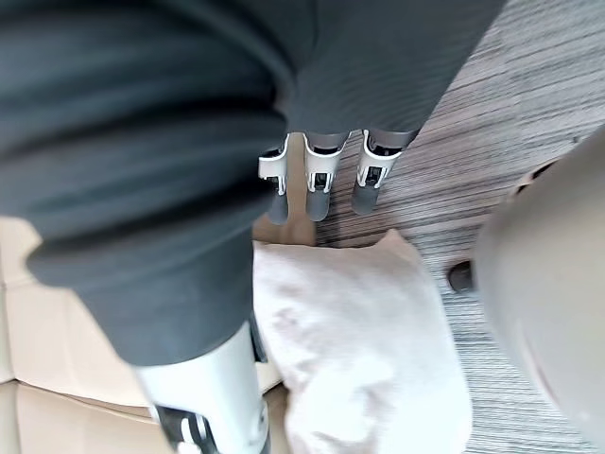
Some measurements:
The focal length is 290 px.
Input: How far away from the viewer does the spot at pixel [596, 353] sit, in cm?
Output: Roughly 12 centimeters.
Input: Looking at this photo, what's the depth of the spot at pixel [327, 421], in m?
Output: The spot at pixel [327, 421] sits about 0.30 meters away.
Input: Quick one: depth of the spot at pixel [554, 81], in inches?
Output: About 19 inches from the camera.
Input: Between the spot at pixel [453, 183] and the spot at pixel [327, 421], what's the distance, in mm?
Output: approx 470 millimeters
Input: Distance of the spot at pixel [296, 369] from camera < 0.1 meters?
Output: No
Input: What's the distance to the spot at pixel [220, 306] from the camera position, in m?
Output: That's 0.06 meters.
